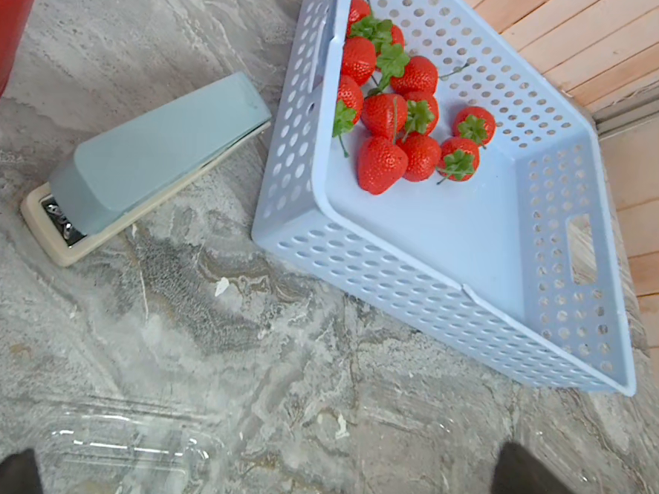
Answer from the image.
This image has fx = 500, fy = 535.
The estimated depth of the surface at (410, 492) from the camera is 36.5cm.
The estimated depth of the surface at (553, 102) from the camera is 50.4cm.
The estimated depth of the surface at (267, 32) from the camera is 37.5cm.
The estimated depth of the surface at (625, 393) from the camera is 42.8cm.
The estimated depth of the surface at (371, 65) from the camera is 39.3cm.
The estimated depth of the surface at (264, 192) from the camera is 32.7cm.
